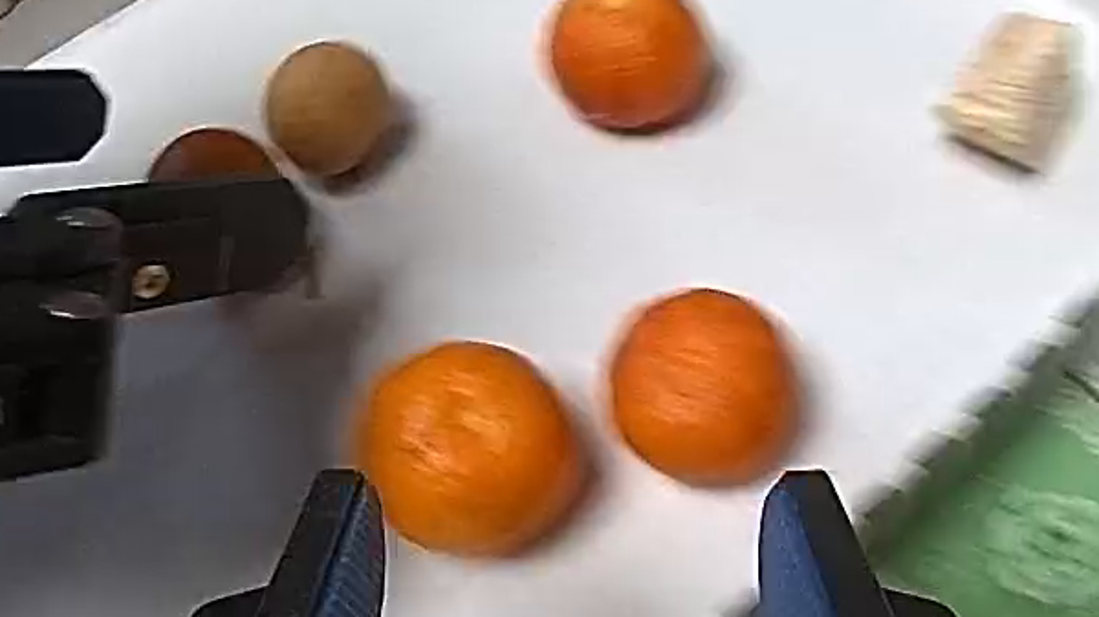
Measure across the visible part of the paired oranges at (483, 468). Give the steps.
Real size ≈ 3.5 cm
Edge pixels: (408, 358), (537, 547)
Size in pixels = √((537 - 408)² + (547 - 358)²) = 229 px
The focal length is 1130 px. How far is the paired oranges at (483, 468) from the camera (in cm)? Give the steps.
Depth = focal length · real size / size in pixels = 1130 · 3.5 / 229 = 17.3 cm
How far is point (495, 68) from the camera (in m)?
0.246
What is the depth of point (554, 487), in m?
0.165
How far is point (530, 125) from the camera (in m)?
0.234
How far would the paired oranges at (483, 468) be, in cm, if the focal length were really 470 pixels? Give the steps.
Depth = focal length · real size / size in pixels = 470 · 3.5 / 229 = 7.2 cm
